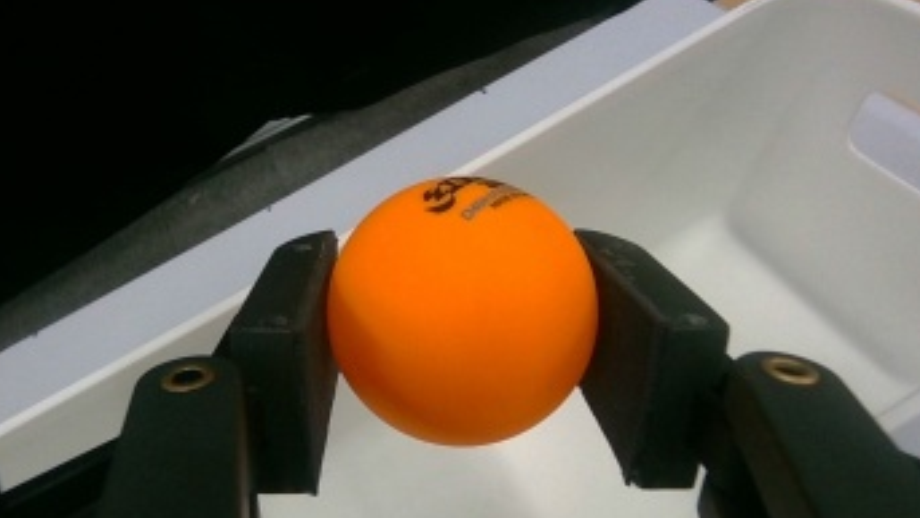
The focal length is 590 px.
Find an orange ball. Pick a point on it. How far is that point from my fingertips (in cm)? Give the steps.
Where the fingertips would meet: at (458, 326), depth ≈ 11.2 cm
Orange ball: at (462, 307), depth ≈ 8.1 cm
Ahead = object depth − fingertip depth = 8.1 − 11.2 = -3.1 cm
Right of the fingertips ≈ -0.2 cm
Down from the fingertips ≈ -0.4 cm
Distance = √(ahead² + right² + down²) = √((-3.1)² + (-0.2)² + (-0.4)²) = 3.1 cm
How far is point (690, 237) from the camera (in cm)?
22.4
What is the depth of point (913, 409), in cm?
9.7
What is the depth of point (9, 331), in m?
1.15
